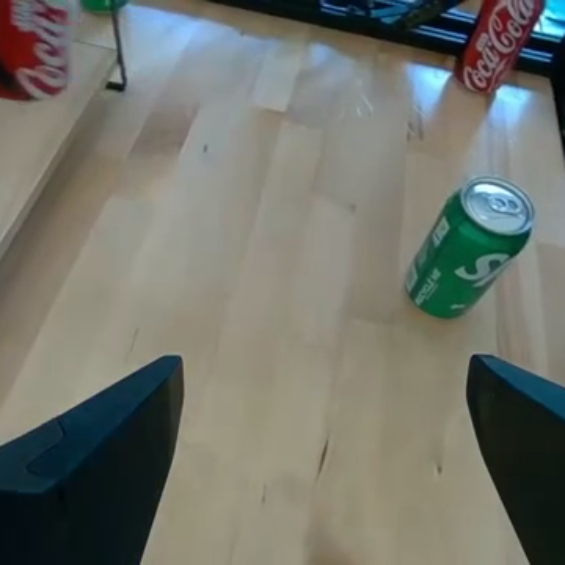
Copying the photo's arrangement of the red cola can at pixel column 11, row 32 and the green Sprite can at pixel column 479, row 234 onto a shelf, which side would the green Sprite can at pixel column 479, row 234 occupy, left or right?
right
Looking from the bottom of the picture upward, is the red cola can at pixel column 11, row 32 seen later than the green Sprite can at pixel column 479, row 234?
yes
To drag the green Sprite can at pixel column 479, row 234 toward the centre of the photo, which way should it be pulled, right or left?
left
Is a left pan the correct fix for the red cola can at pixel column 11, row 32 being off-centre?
yes
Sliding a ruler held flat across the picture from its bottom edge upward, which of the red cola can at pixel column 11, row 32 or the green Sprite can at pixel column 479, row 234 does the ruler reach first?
the green Sprite can
